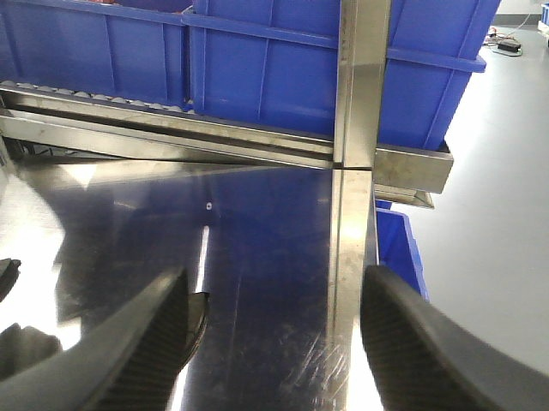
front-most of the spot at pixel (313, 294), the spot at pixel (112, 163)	The spot at pixel (313, 294)
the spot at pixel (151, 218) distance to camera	570 millimeters
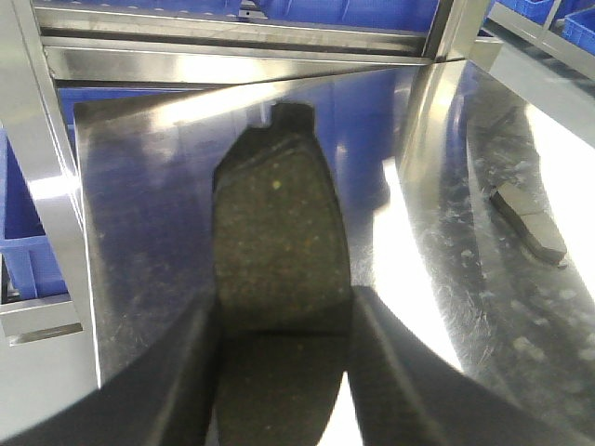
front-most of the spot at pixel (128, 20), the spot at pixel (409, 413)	The spot at pixel (409, 413)
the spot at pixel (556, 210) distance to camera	497 millimeters
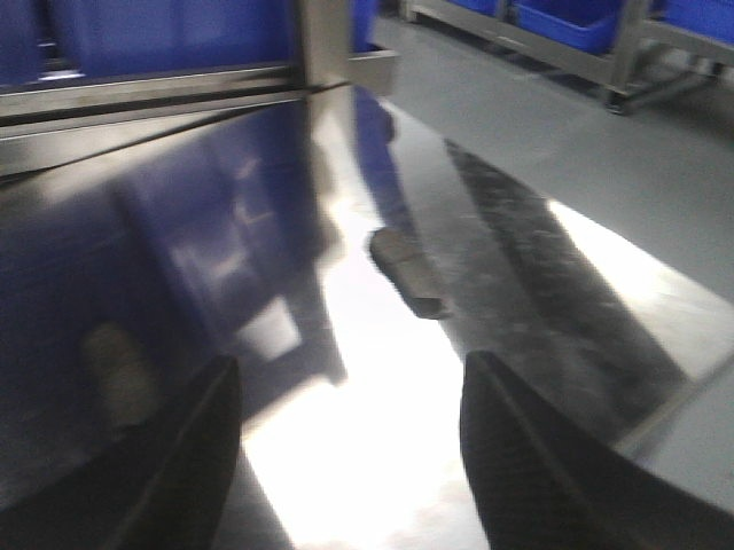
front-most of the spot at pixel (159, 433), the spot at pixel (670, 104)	The spot at pixel (159, 433)
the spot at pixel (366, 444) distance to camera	355 millimeters
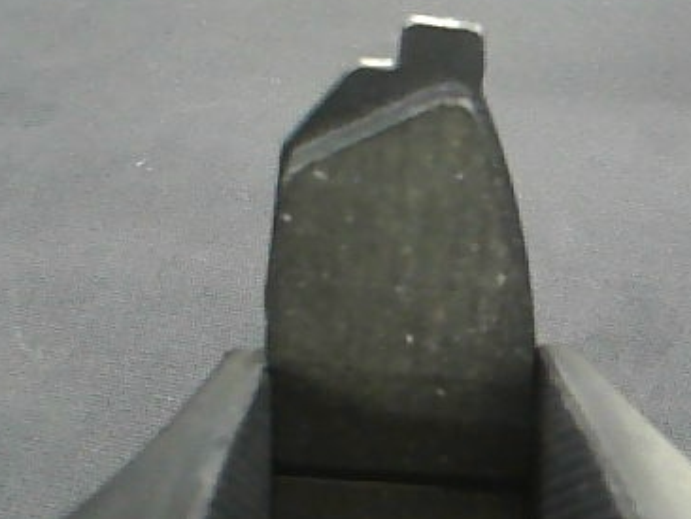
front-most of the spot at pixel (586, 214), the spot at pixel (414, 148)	The spot at pixel (414, 148)
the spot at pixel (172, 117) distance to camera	642 millimeters
